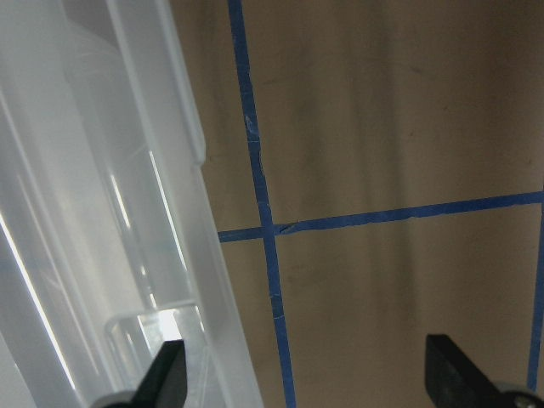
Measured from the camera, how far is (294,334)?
36.4 cm

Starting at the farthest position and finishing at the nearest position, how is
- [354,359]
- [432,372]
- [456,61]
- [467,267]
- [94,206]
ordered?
[354,359]
[467,267]
[94,206]
[456,61]
[432,372]

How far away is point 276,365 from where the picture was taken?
1.225 feet

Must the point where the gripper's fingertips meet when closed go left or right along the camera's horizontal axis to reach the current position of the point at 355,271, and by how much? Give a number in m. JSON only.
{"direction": "right", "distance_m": 0.060}

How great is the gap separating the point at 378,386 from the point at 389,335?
0.058m

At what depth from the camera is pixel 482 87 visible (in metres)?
0.302

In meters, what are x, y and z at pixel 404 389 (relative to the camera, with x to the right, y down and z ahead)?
(0.127, 0.181, 0.385)

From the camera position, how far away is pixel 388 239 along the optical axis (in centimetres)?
33.8

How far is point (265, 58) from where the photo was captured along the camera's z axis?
0.294 m

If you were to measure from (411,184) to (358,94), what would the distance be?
0.283 ft

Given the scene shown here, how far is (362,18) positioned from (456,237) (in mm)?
195

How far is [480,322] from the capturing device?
364mm

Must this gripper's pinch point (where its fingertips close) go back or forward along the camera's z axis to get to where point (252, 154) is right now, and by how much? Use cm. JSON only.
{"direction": "forward", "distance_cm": 15.4}

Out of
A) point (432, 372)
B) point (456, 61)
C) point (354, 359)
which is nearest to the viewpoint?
point (432, 372)

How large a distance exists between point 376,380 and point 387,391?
18 mm

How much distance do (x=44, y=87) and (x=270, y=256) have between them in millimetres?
219

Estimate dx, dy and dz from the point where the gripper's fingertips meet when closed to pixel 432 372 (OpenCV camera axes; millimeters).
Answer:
(44, 2, -20)

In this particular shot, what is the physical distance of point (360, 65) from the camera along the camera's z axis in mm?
296

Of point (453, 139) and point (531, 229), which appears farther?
point (531, 229)

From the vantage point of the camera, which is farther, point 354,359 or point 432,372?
point 354,359

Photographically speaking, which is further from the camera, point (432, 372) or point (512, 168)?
point (512, 168)

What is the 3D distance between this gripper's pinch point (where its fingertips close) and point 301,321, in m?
0.206

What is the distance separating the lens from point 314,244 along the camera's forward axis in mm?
338

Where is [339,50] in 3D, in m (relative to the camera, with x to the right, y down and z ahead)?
(0.049, -0.114, 0.293)

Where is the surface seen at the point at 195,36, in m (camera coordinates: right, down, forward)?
(-0.057, -0.122, 0.288)

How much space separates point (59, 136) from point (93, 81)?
51 mm

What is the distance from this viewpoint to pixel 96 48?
287 millimetres
